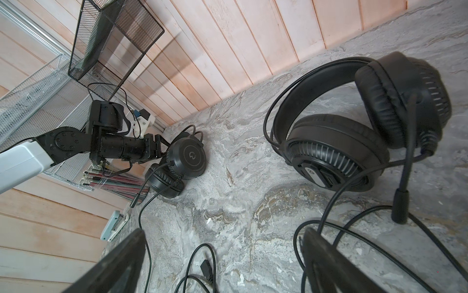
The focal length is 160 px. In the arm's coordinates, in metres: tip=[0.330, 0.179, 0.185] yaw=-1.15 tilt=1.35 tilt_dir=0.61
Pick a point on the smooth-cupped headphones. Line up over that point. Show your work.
Smooth-cupped headphones: at (184, 156)
Spot straight below the gripper: (315, 280)
Error right in the picture ≈ -0.182 m
Error up in the picture ≈ 0.225 m
Picture right, in the arm's axes = (cos(yaw), sin(yaw)) = (cos(-1.15), sin(-1.15)) = (0.408, -0.913)
Picture up, in the arm's axes = (-sin(yaw), cos(yaw)) = (0.913, 0.408)
Move = error right × picture right + error up × picture up = -0.182 × (0.408, -0.913) + 0.225 × (0.913, 0.408) = (0.131, 0.258) m
Target = tip + move = (0.330, 0.179) + (0.131, 0.258) = (0.461, 0.437) m
Distance to move = √(0.131² + 0.258²) = 0.289 m
Lined up before moving (within 0.02 m)? 0.289 ≥ 0.02, so no
